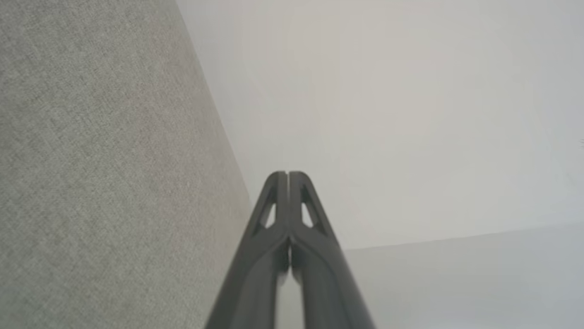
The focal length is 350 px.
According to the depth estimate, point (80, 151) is nineteen centimetres from the camera.
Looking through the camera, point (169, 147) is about twenty-nine centimetres away.
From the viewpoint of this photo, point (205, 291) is thirty-two centimetres away.
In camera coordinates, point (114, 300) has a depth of twenty centimetres.
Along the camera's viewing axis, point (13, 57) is sixteen centimetres out.
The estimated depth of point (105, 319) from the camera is twenty centimetres.
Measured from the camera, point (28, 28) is seventeen centimetres away.
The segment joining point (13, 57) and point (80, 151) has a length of six centimetres.
